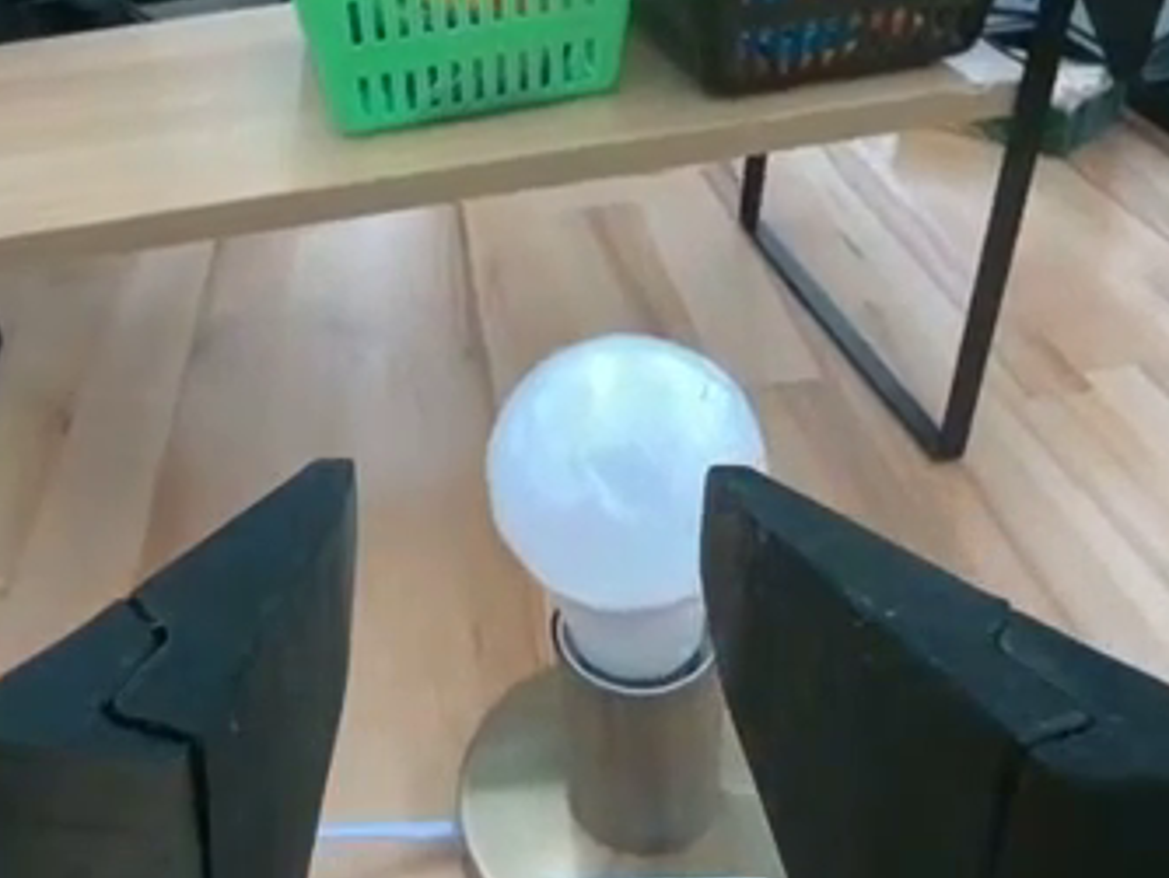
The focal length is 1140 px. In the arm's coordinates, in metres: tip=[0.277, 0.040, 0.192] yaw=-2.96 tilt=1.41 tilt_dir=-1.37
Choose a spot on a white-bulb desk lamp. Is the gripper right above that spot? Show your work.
White-bulb desk lamp: pixel (624, 592)
Where the gripper would land: below the picture
Error right in the picture ≈ 0.014 m
Error up in the picture ≈ 0.082 m
Picture right, in the arm's axes = (cos(yaw), sin(yaw)) = (cos(-2.96), sin(-2.96)) = (-0.984, -0.181)
Picture up, in the arm's axes = (-sin(yaw), cos(yaw)) = (0.181, -0.984)
Move = error right × picture right + error up × picture up = 0.014 × (-0.984, -0.181) + 0.082 × (0.181, -0.984) = (0.001, -0.083) m
New position = tip + move = (0.277, 0.040) + (0.001, -0.083) = (0.278, -0.043) m
Distance to move = √(0.001² + (-0.083)²) = 0.083 m
Lined up (within 0.02 m)? 0.083 ≥ 0.02, so no
